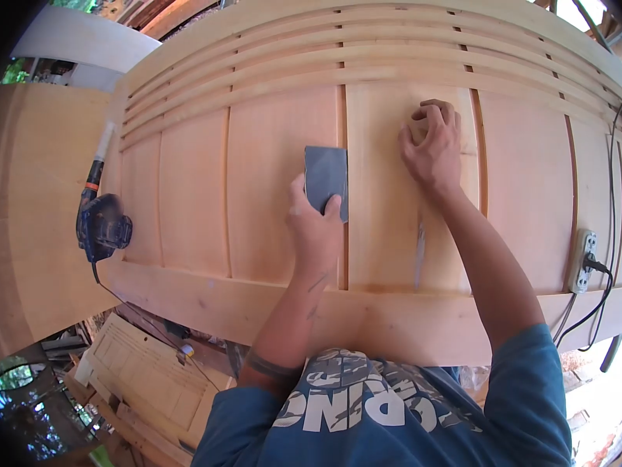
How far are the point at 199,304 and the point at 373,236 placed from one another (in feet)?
1.25

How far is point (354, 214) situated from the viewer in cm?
35.2

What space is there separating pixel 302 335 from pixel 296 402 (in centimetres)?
9.7

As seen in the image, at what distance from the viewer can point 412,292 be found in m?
0.34

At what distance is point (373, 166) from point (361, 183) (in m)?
0.03

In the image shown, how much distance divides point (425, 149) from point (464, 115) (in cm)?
12.1

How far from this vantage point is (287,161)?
1.228ft

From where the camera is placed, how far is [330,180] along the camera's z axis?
337 millimetres

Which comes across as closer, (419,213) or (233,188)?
(419,213)

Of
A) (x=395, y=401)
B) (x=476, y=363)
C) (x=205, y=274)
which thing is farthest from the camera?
(x=205, y=274)

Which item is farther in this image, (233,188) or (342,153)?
(233,188)

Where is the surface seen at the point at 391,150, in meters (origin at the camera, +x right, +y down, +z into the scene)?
(0.117, -0.122, 0.322)

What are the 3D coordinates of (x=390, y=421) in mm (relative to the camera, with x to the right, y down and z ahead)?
(72, 176, 164)

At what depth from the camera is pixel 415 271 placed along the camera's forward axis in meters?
0.33

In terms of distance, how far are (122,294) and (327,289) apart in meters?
0.67

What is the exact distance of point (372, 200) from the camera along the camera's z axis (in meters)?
0.34

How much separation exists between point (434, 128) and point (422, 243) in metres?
0.17

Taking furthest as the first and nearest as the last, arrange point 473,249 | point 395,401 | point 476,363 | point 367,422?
point 476,363, point 473,249, point 395,401, point 367,422

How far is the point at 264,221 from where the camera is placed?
1.309 feet

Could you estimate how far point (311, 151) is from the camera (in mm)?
325

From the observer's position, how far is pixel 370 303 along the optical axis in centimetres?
35.2

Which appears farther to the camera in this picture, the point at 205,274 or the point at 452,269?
the point at 205,274

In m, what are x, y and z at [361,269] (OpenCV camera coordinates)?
(0.077, 0.054, 0.356)
